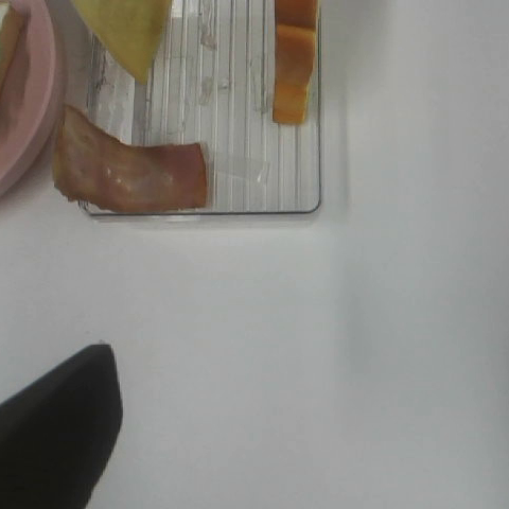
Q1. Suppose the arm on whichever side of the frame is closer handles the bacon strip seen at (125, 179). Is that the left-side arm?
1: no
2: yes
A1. 2

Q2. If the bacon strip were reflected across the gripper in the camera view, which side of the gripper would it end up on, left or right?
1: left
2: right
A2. 2

